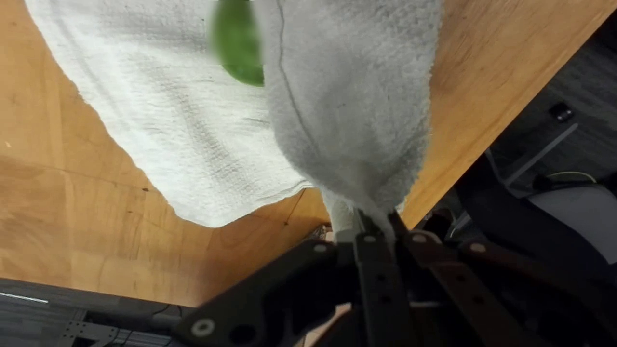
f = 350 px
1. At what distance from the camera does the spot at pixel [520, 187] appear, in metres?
Somewhere near 1.519m.
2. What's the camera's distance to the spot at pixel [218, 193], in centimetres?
It's 33.6cm away.
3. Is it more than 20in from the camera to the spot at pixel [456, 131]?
No.
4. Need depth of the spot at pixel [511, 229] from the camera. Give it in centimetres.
The spot at pixel [511, 229] sits about 101.4cm away.
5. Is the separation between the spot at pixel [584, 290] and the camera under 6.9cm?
No.
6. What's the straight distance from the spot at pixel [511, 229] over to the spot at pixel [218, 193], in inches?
It comes to 37.8in.
